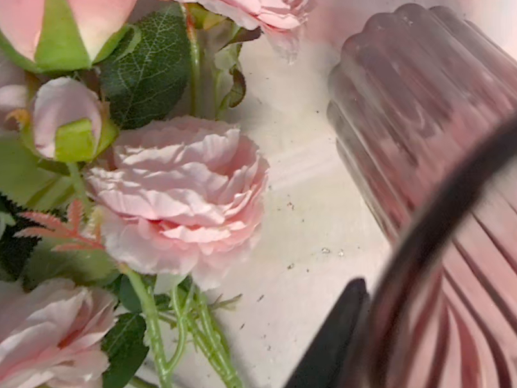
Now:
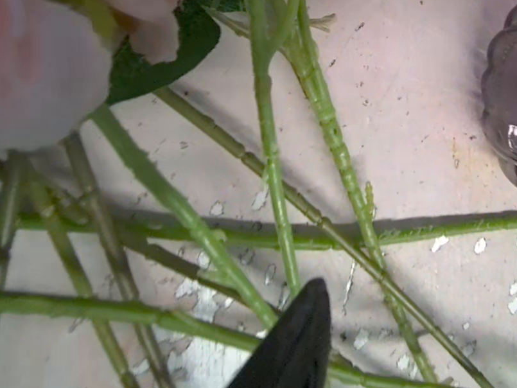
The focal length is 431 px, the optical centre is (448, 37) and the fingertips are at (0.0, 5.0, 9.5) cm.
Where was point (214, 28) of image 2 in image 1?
[143, 348]
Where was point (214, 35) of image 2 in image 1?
[144, 351]
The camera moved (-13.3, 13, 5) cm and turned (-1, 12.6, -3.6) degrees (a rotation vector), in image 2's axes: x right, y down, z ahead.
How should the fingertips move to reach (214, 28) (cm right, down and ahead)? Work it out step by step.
In image 1: (143, 348)
Lens distortion: small, but non-square pixels can throw off triangulation
Estimated depth ~ 12.9 cm
Right of the camera = (x - centre x) * depth / focal length = (214 - 448) * 12.9 / 431 = -7.0 cm
Down from the camera = (y - centre y) * depth / focal length = (28 - 37) * 12.9 / 431 = -0.3 cm
From the fingertips = (right, down, depth) - fingertips = (-7.0, -0.3, 12.9) - (0.0, 5.0, 9.5) = (-7.0, -5.3, 3.4) cm
Between the fingers? no
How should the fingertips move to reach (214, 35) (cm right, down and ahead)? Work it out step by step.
In image 1: (144, 351)
Lens distortion: small, but non-square pixels can throw off triangulation
Estimated depth ~ 12.8 cm
Right of the camera = (x - centre x) * depth / focal length = (214 - 448) * 12.8 / 431 = -6.9 cm
Down from the camera = (y - centre y) * depth / focal length = (35 - 37) * 12.8 / 431 = -0.1 cm
From the fingertips = (right, down, depth) - fingertips = (-6.9, -0.1, 12.8) - (0.0, 5.0, 9.5) = (-6.9, -5.1, 3.3) cm
Between the fingers? no
